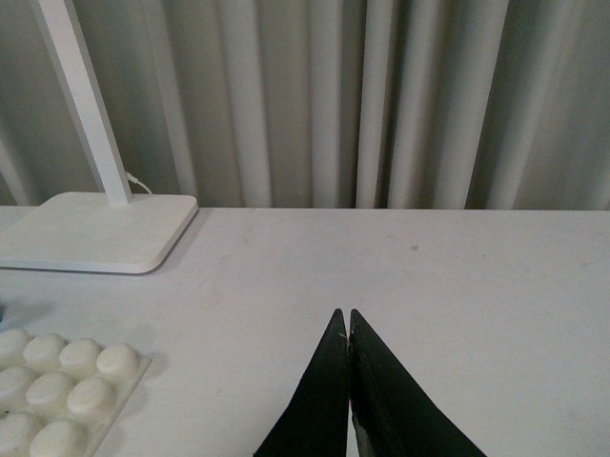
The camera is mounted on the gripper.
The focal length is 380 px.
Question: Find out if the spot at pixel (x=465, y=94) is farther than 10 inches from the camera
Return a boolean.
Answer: true

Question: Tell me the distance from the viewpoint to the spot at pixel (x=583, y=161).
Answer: 20 inches

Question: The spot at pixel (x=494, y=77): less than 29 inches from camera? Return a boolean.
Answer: true

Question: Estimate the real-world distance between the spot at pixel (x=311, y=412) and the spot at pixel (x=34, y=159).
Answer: 26 inches

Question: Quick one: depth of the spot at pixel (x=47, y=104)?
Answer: 21 inches

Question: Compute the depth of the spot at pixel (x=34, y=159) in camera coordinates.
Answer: 23 inches

